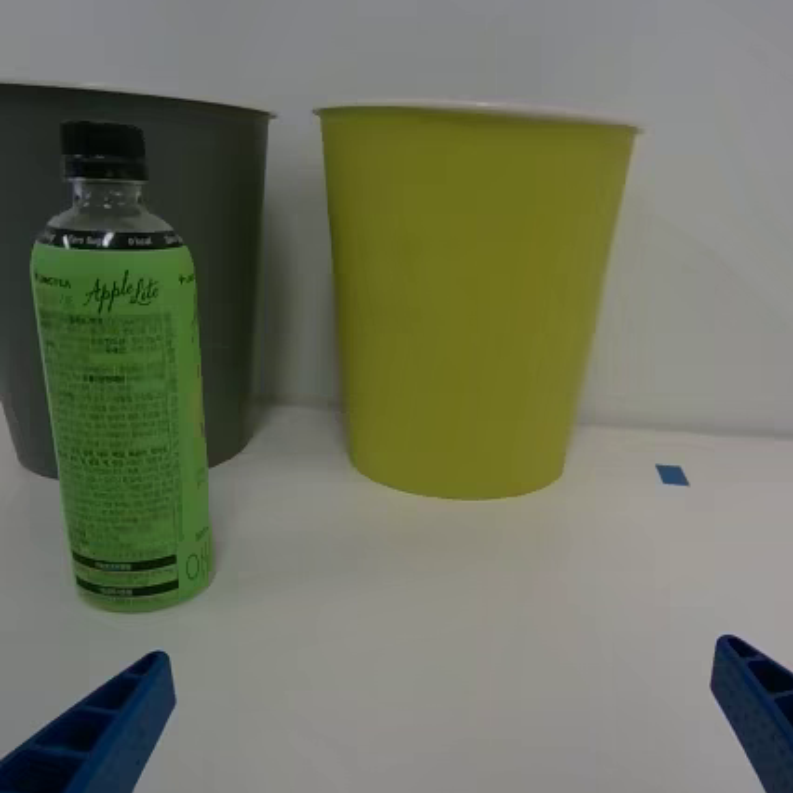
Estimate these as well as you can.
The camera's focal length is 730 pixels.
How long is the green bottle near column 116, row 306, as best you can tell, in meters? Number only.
0.204
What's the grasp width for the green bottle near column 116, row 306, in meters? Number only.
0.060
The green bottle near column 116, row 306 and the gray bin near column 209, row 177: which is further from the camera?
gray bin
